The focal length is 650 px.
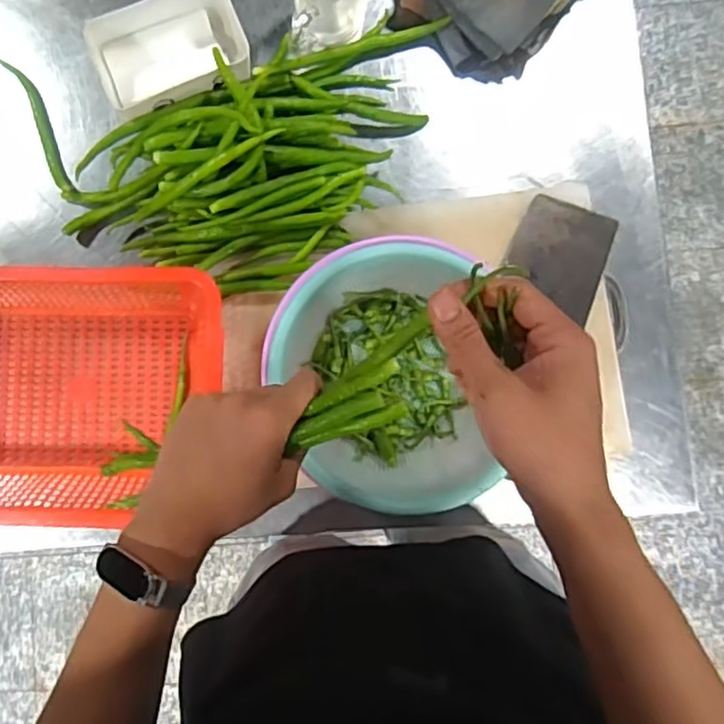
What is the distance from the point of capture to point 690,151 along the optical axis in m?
1.679

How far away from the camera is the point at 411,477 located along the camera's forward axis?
708mm

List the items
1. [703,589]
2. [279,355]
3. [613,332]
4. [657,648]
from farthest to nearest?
1. [703,589]
2. [613,332]
3. [279,355]
4. [657,648]

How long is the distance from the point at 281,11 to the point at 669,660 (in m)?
0.719

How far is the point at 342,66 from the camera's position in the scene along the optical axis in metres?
0.742

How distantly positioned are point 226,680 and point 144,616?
0.088m

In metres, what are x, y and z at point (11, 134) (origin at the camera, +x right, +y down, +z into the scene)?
(-0.689, -0.445, 1.130)

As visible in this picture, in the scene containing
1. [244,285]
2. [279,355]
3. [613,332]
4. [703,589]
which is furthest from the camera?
[703,589]

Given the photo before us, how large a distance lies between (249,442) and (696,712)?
0.889ft

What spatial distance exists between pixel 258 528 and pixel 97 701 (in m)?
0.362

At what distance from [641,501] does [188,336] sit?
0.534 meters

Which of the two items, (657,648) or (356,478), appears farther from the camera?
(356,478)

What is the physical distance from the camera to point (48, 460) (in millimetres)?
703

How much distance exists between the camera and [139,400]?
71.1 centimetres

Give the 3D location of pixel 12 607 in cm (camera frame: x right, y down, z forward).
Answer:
(-83.1, 57.6, 145.6)

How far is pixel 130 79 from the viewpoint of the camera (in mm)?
691

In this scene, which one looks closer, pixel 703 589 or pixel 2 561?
pixel 2 561

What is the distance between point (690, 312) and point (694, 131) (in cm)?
44.0

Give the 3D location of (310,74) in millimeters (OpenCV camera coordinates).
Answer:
(-66, -337, 727)

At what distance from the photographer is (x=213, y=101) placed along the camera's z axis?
666 mm

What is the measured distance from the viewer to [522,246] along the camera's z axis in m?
0.752

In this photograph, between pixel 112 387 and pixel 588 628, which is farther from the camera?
pixel 112 387

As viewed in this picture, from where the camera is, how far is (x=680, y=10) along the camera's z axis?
5.508ft
